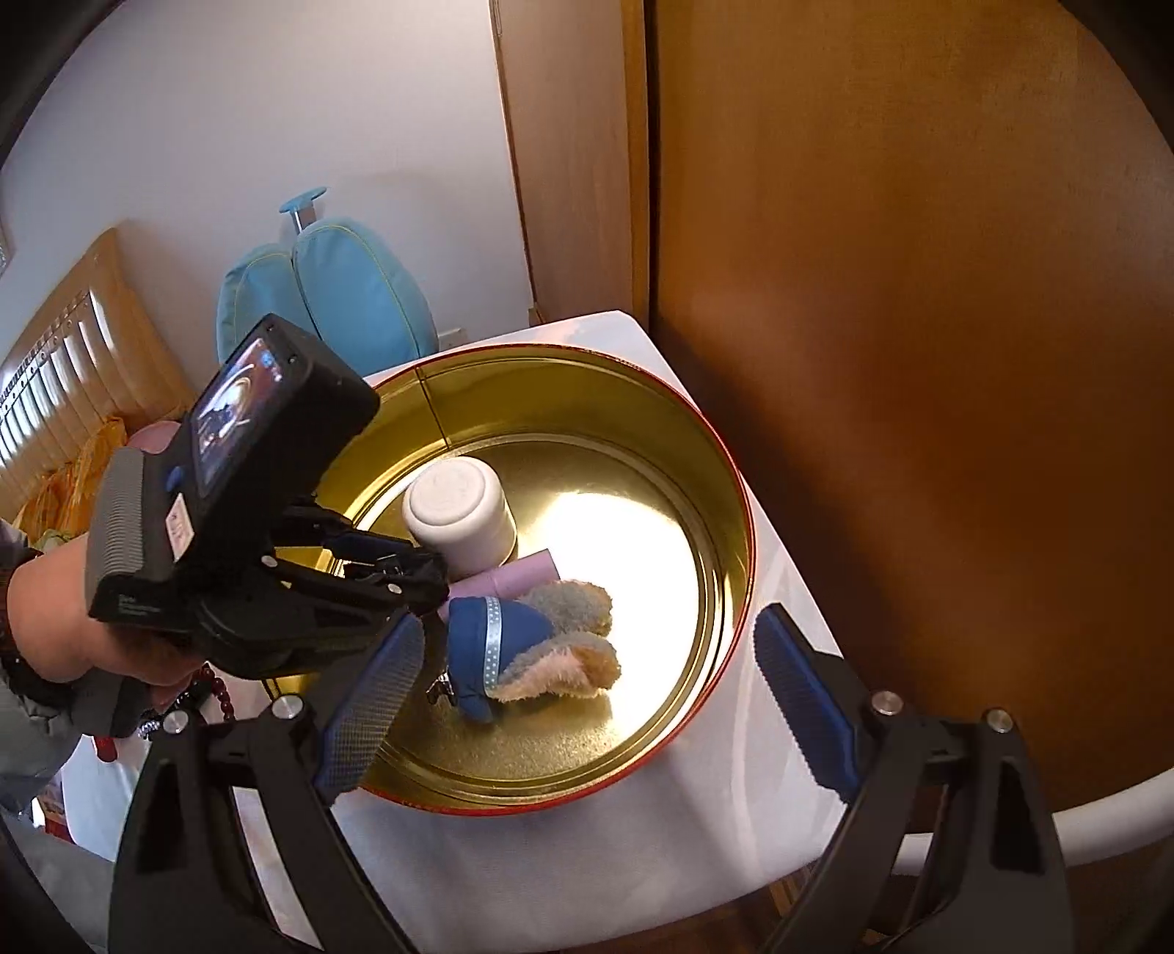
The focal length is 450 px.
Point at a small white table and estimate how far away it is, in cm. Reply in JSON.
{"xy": [793, 573], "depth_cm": 26.3}
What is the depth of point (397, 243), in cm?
91.8
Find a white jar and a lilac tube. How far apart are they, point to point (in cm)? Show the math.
White jar: at (459, 511), depth ≈ 23.2 cm
Lilac tube: at (518, 580), depth ≈ 24.4 cm
Difference across the image ≈ 4.9 cm
Depth difference = 24.4 − 23.2 = 1.2 cm
Distance = √(difference across the image² + depth difference²) = √(4.9² + 1.2²) = 5.0 cm
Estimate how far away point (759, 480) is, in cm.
36.7
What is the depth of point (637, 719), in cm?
21.4
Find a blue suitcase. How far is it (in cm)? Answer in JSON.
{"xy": [331, 294], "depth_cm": 65.8}
